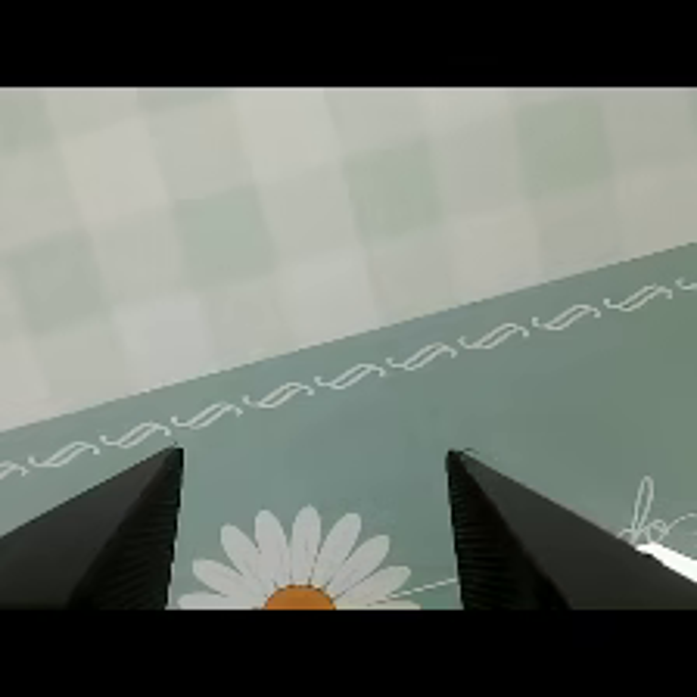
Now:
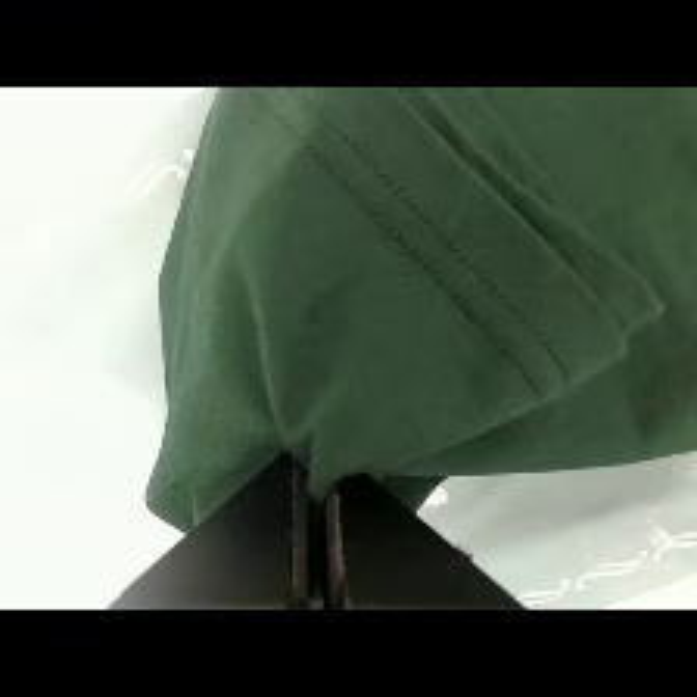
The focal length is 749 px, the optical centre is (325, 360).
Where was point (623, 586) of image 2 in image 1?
out of view
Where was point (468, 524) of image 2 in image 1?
out of view
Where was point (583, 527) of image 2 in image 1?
out of view
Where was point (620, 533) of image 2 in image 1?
out of view
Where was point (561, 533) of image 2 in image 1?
out of view
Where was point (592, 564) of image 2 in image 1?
out of view
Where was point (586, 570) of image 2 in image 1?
out of view
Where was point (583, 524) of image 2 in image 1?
out of view
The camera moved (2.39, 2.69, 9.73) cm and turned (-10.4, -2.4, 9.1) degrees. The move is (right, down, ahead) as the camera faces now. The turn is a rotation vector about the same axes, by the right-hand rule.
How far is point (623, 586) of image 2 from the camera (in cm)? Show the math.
Match in image 1: out of view, so can't triangulate
Depth ≈ 32.6 cm
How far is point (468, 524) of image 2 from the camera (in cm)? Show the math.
Match in image 1: out of view, so can't triangulate
Depth ≈ 31.0 cm
